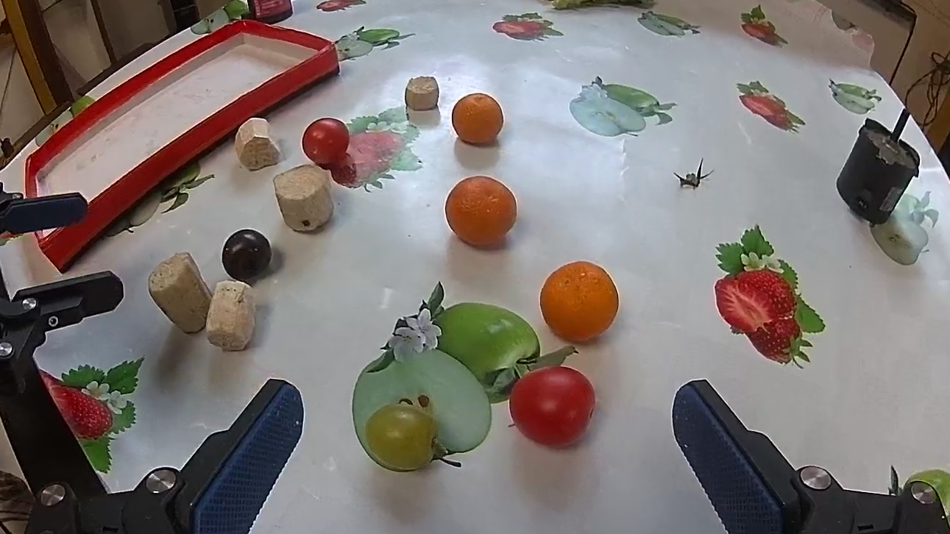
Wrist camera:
- Identify the one closer to the camera: the green tomato at (399, 432) or the red tray.
- The green tomato, by the look of it.
- the depth at the red tomato at (550, 402)?
- The red tomato at (550, 402) sits about 15.9 cm away.
- depth of the tan block at (179, 290)
- Maybe 18.0 cm.
- Can you estimate how wide the red tomato at (550, 402) actually is?
- Somewhere near 3.2 cm.
